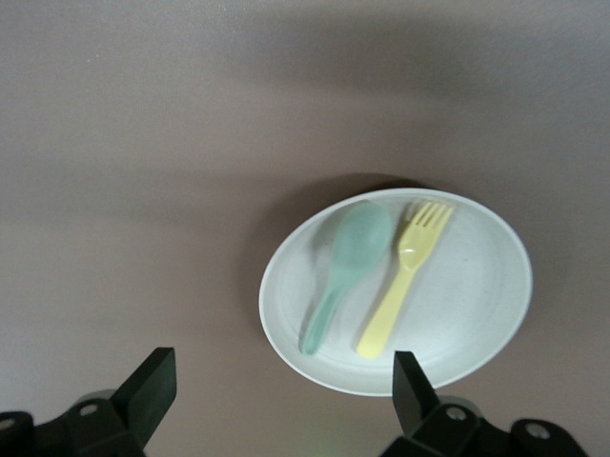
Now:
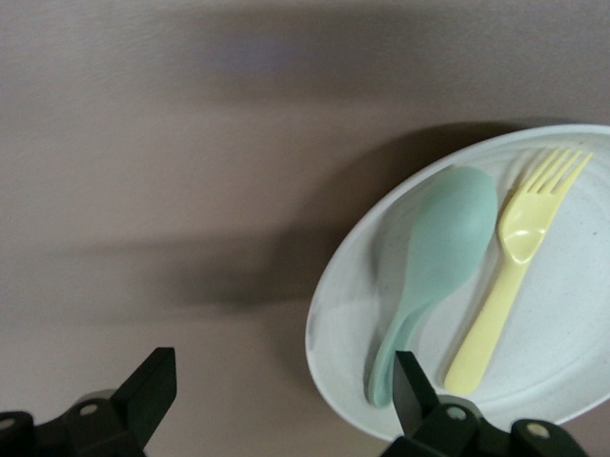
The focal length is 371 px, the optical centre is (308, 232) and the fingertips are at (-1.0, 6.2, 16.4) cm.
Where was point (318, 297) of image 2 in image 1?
[270, 268]
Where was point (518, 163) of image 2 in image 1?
[411, 205]
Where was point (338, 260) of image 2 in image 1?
[286, 246]
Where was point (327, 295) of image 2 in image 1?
[277, 268]
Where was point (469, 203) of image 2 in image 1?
[376, 224]
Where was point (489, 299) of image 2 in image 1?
[389, 292]
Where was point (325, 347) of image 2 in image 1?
[273, 305]
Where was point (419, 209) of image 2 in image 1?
[344, 223]
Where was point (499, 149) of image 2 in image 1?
[398, 194]
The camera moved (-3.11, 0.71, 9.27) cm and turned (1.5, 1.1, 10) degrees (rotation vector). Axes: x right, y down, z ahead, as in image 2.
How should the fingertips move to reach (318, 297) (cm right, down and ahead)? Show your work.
Match in image 1: (270, 268)
Lens distortion: small
With the camera's turn undone = (270, 268) rotated by (-1.5, -1.1, -10) degrees = (270, 285)
Shift in x = 270 - 318 = -48 px
Pixels from centre = 270 - 308 = -38 px
Depth = (focal length * move right - pixels from centre * move ahead) / shift = (371 * (-3.11) - (-38) * 9.27) / (-48) = (-1153.81 - (-352.26)) / (-48) = -801.55 / (-48) = 16.7 cm
Right of the camera = (x - centre x) * depth / focal length = (318 - 308) * 16.7 / 371 = 0.5 cm
Down from the camera = (y - centre y) * depth / focal length = (297 - 232) * 16.7 / 371 = 2.9 cm
Offset = (right, down, depth) - fingertips = (0.5, 2.9, 16.7) - (-1.0, 6.2, 16.4) = (1.5, -3.3, 0.3) cm
Would the fingertips close on that exact spot? no
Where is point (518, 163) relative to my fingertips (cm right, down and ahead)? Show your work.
Match in image 1: (411, 205)
Lens distortion: small
With the camera's turn undone = (411, 205) rotated by (-1.5, -1.1, -10) degrees = (398, 198)
Shift in x = 398 - 518 = -120 px
Pixels from centre = 398 - 308 = 90 px
Depth = (focal length * move right - pixels from centre * move ahead) / shift = (371 * (-3.11) - 90 * 9.27) / (-120) = (-1153.81 - 834.3) / (-120) = -1988.11 / (-120) = 16.6 cm
Right of the camera = (x - centre x) * depth / focal length = (518 - 308) * 16.6 / 371 = 9.4 cm
Down from the camera = (y - centre y) * depth / focal length = (163 - 232) * 16.6 / 371 = -3.1 cm
Offset = (right, down, depth) - fingertips = (9.4, -3.1, 16.6) - (-1.0, 6.2, 16.4) = (10.4, -9.3, 0.2) cm
Would the fingertips close on that exact spot? no
